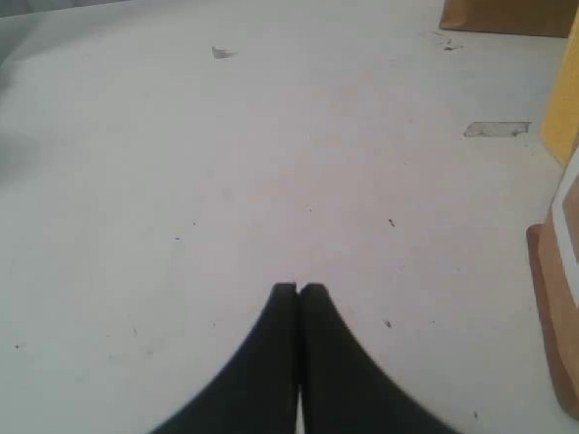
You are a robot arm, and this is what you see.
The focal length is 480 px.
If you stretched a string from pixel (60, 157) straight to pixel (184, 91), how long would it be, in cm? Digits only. 13.2
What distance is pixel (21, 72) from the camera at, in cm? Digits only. 52.3
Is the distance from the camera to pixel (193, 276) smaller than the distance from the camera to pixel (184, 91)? Yes.
